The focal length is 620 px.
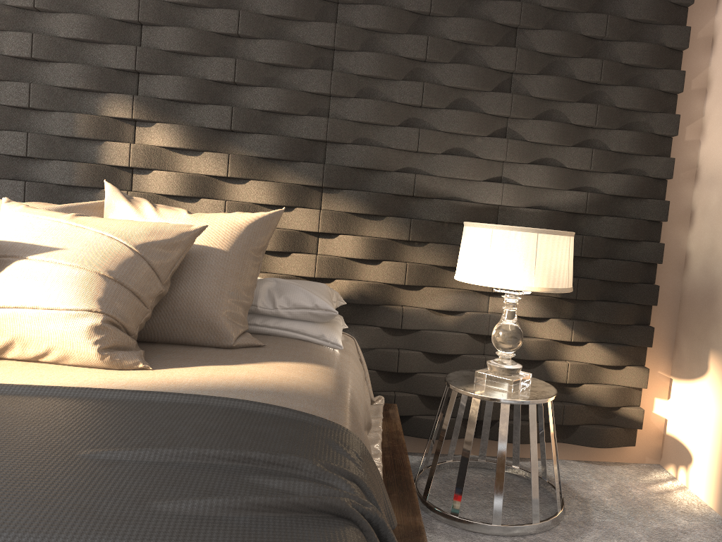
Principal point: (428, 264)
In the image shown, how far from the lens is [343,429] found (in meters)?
1.45

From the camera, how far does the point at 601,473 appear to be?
2.90 m

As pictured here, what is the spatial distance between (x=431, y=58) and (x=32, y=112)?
5.53ft

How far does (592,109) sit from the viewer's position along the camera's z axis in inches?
111

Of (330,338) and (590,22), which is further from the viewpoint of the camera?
(590,22)

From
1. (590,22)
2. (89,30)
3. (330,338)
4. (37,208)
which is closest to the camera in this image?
(37,208)

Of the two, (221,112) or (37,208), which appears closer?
(37,208)

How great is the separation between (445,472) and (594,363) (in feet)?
2.81

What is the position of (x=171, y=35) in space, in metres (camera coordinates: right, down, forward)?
(-1.07, -0.95, 2.58)

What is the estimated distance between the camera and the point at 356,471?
4.14ft

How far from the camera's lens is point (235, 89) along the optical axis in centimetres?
266

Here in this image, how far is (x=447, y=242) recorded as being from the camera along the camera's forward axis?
9.25 ft

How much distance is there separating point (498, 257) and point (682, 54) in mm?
1485

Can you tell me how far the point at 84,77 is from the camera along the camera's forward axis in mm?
2540

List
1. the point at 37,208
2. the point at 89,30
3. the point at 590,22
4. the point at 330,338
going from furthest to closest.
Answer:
the point at 590,22 → the point at 89,30 → the point at 330,338 → the point at 37,208

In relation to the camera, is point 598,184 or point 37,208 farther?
point 598,184

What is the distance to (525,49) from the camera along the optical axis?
2792 mm

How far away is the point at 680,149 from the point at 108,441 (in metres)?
2.72

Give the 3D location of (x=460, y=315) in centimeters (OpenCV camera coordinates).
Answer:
(14, 23, 284)

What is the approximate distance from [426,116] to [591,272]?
41.3 inches

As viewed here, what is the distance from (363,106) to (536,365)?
1.42m

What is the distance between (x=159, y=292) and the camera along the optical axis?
6.01 feet

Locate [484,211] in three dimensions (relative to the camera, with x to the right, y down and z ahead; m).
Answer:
(0.25, -0.24, 2.82)
